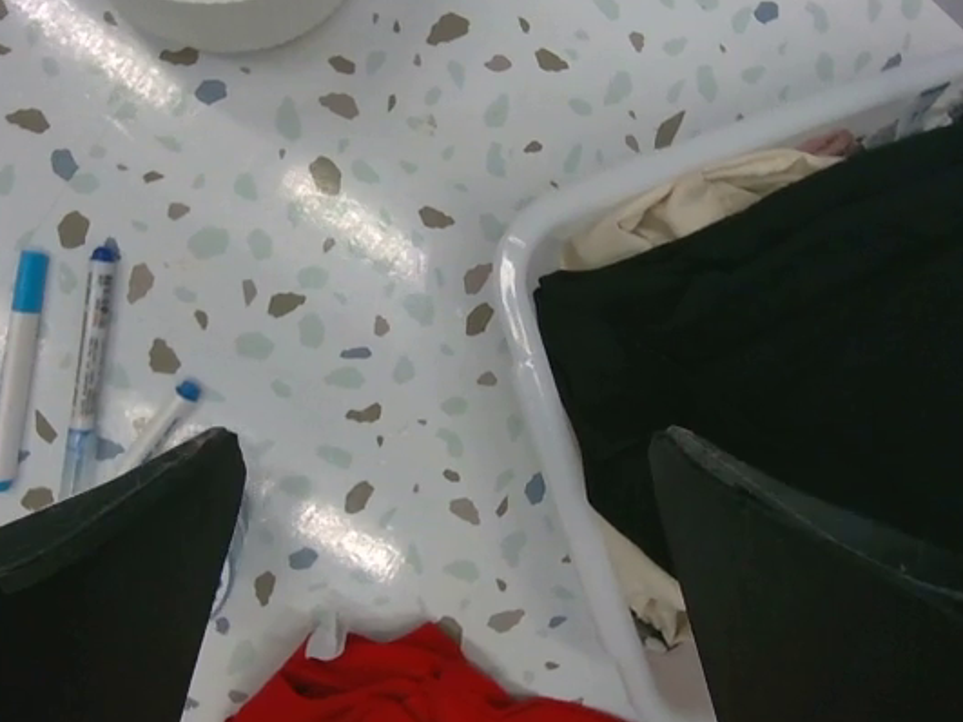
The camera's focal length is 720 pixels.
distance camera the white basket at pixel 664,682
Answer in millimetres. 326 mm
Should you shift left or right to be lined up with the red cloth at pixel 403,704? left
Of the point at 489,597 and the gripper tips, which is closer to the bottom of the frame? the point at 489,597
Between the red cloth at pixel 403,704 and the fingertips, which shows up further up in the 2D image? the fingertips
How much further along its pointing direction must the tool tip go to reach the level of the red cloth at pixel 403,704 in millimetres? 18 mm
